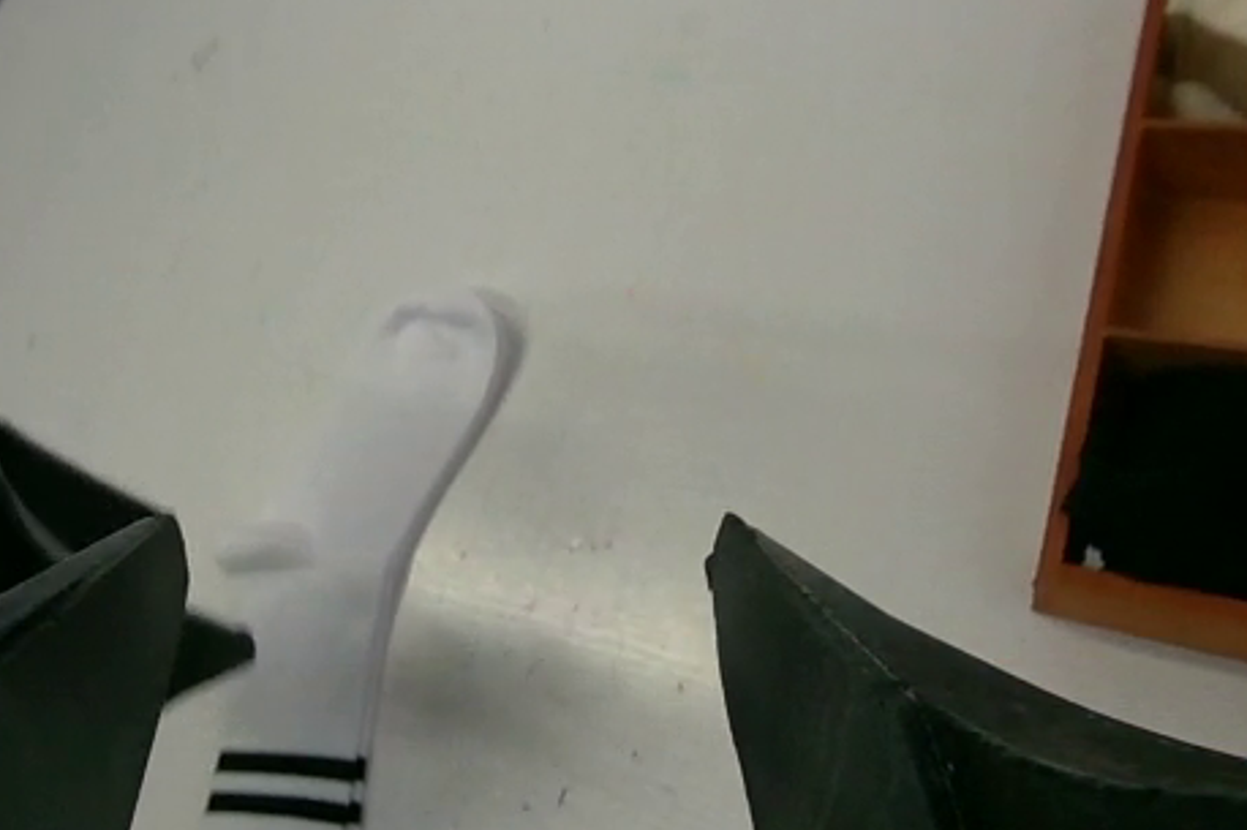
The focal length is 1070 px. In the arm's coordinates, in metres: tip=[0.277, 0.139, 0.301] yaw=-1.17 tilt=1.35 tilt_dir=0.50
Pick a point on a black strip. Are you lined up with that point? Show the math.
Black strip: pixel (238, 760)
Spot straight below the gripper: (809, 784)
Gap right in the image ≈ -0.250 m
Gap up in the image ≈ 0.022 m
Image right, in the arm's axes = (cos(yaw), sin(yaw)) = (cos(-1.17), sin(-1.17)) = (0.390, -0.921)
Image up, in the arm's axes = (-sin(yaw), cos(yaw)) = (0.921, 0.390)
Move = gap right * image right + gap up * image up = -0.250 * (0.390, -0.921) + 0.022 * (0.921, 0.390) = (-0.077, 0.239) m
Goal = tip + move = (0.277, 0.139) + (-0.077, 0.239) = (0.200, 0.378) m
Distance to move = sqrt((-0.077)^2 + 0.239^2) = 0.251 m
Lined up (within 0.02 m)? 0.251 >= 0.02, so no
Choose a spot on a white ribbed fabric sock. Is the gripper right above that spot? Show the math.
White ribbed fabric sock: pixel (325, 561)
Spot straight below the gripper: (809, 784)
Gap right in the image ≈ -0.209 m
Gap up in the image ≈ 0.111 m
Image right, in the arm's axes = (cos(yaw), sin(yaw)) = (cos(-1.17), sin(-1.17)) = (0.390, -0.921)
Image up, in the arm's axes = (-sin(yaw), cos(yaw)) = (0.921, 0.390)
Move = gap right * image right + gap up * image up = -0.209 * (0.390, -0.921) + 0.111 * (0.921, 0.390) = (0.021, 0.236) m
Goal = tip + move = (0.277, 0.139) + (0.021, 0.236) = (0.298, 0.375) m
Distance to move = sqrt(0.021^2 + 0.236^2) = 0.237 m
Lined up (within 0.02 m)? 0.237 >= 0.02, so no
